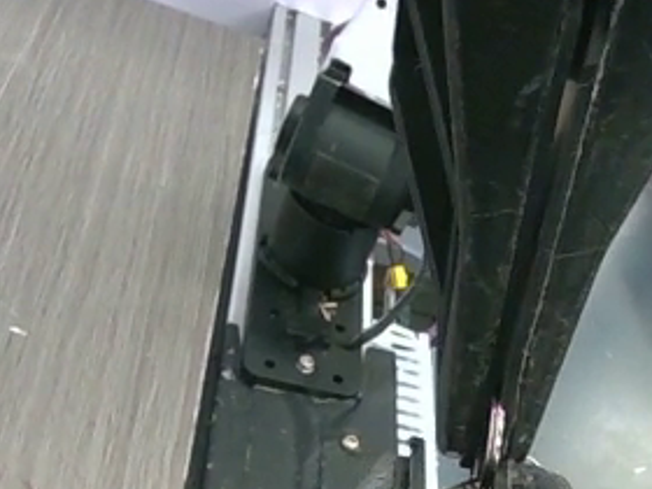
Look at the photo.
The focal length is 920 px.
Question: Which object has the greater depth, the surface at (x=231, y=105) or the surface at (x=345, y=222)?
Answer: the surface at (x=231, y=105)

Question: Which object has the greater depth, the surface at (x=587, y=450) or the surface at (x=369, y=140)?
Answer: the surface at (x=587, y=450)

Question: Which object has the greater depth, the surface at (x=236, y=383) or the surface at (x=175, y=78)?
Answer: the surface at (x=175, y=78)

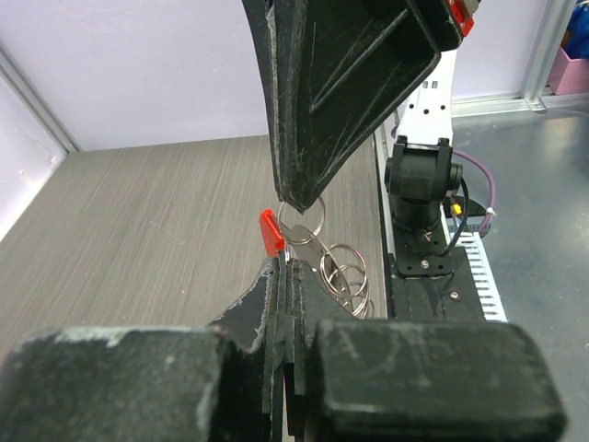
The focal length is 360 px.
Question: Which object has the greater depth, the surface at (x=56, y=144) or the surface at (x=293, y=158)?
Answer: the surface at (x=56, y=144)

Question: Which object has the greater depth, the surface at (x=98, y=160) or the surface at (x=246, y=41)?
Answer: the surface at (x=98, y=160)

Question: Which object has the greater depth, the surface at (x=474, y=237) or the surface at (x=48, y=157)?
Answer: the surface at (x=48, y=157)

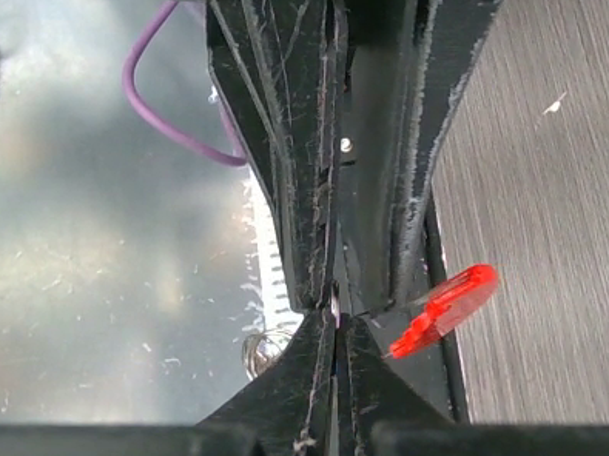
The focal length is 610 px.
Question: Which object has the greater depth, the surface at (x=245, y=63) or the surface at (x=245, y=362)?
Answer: the surface at (x=245, y=362)

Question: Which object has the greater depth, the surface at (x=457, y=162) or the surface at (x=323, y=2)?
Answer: the surface at (x=457, y=162)

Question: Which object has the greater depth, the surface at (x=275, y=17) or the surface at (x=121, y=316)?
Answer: the surface at (x=121, y=316)

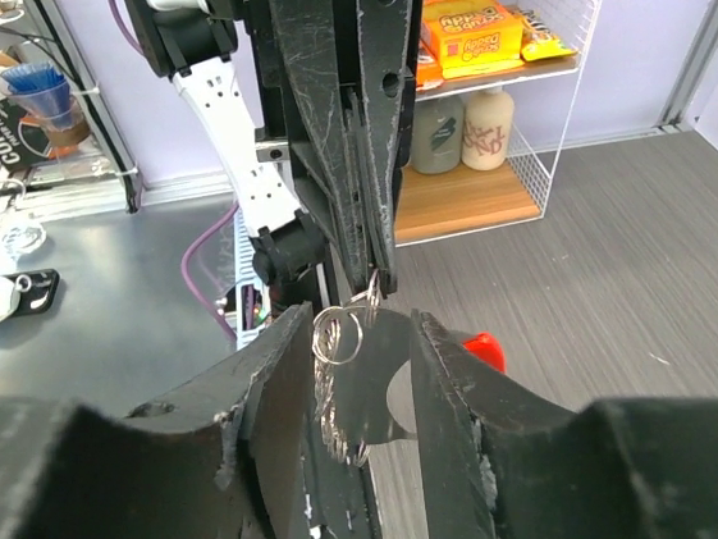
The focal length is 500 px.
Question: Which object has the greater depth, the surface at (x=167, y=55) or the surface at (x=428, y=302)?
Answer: the surface at (x=428, y=302)

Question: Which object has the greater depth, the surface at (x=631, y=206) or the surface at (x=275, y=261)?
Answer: the surface at (x=631, y=206)

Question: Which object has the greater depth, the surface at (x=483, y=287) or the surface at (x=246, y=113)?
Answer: the surface at (x=483, y=287)

